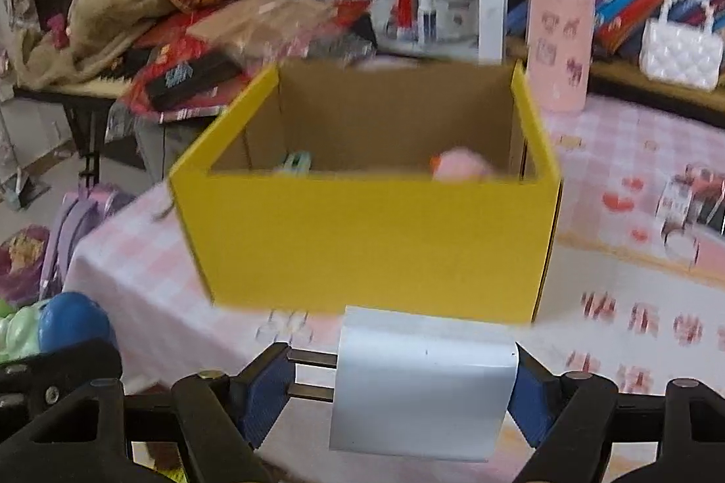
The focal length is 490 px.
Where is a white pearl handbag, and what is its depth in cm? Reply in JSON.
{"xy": [680, 46], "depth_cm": 58.4}
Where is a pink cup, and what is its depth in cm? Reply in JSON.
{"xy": [561, 46], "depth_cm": 56.1}
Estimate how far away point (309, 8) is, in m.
0.785
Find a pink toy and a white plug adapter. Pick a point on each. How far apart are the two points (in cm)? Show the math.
Pink toy: pixel (459, 165), depth ≈ 41.9 cm
White plug adapter: pixel (420, 388), depth ≈ 11.7 cm
Offset in the image plane ≈ 11.1 cm
Depth offset = 41.9 − 11.7 = 30.2 cm
Total distance = √(offset in the image plane² + depth offset²) = √(11.1² + 30.2²) = 32.2 cm
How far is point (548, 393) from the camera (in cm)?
9.8
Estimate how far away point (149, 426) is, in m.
0.079
